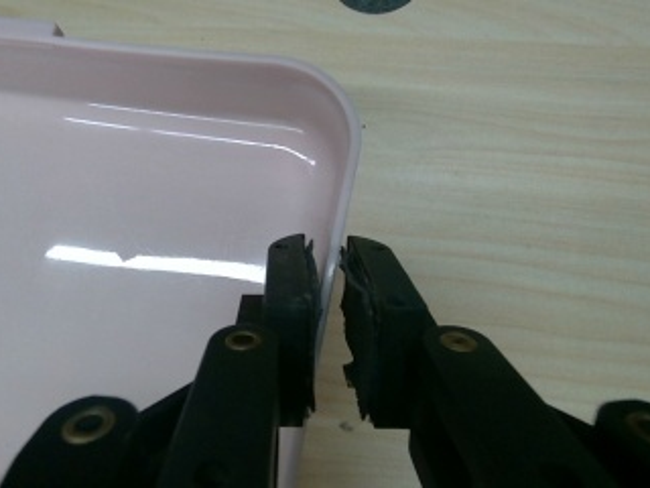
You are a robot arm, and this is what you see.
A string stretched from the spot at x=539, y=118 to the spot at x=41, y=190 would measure 22.4 cm.
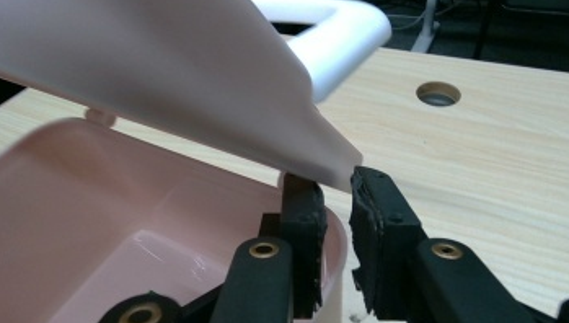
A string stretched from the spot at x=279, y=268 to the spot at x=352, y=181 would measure 4.4 cm.
